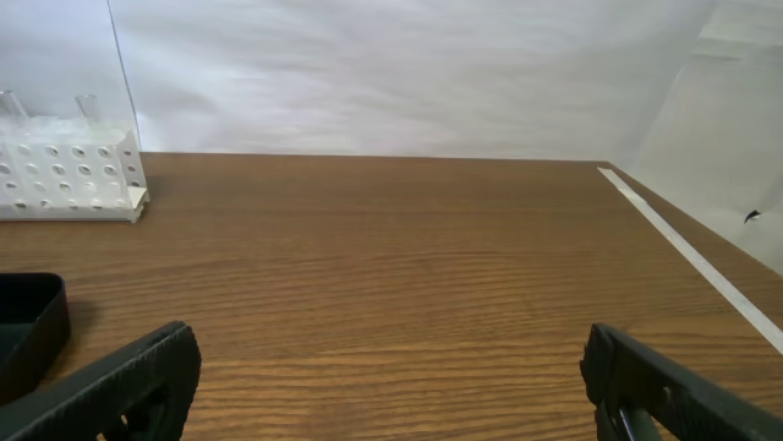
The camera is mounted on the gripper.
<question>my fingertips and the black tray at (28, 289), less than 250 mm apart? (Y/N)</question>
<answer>N</answer>
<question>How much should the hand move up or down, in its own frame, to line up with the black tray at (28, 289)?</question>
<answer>down by 103 mm</answer>
